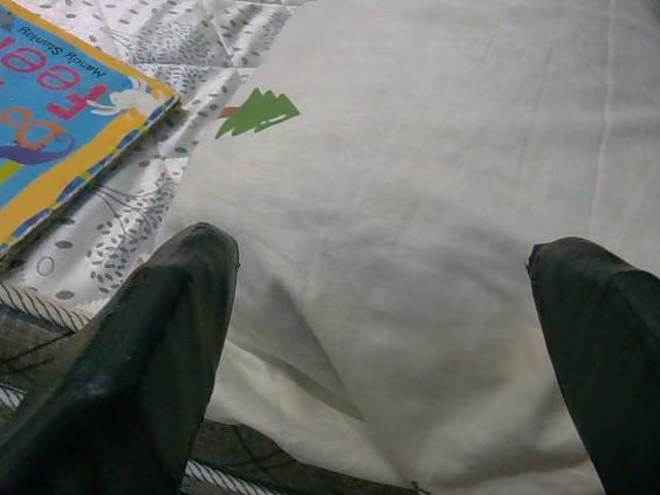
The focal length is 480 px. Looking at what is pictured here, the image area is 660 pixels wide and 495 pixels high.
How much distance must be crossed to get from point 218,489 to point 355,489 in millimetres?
86

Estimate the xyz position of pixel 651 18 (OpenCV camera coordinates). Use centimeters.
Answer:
(22.4, -16.0, 31.8)

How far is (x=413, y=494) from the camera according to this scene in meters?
0.26

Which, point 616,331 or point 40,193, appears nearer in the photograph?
point 616,331

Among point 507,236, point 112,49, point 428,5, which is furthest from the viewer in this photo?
point 112,49

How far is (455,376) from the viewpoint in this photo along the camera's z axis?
7.98 inches

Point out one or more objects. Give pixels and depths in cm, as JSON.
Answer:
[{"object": "book", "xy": [43, 107], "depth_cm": 32.5}]

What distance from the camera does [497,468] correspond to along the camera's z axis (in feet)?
0.69

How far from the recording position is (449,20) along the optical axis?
265mm

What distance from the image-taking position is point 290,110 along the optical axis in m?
0.24

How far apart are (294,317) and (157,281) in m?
0.15

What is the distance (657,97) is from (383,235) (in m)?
0.17

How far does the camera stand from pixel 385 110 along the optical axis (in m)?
0.22

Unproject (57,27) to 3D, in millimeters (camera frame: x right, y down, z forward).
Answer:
(-213, -173, 373)

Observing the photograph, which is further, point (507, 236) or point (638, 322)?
point (507, 236)

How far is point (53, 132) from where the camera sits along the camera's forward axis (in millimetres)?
316

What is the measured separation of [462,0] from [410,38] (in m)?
0.05

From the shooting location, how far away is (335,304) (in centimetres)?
20.5
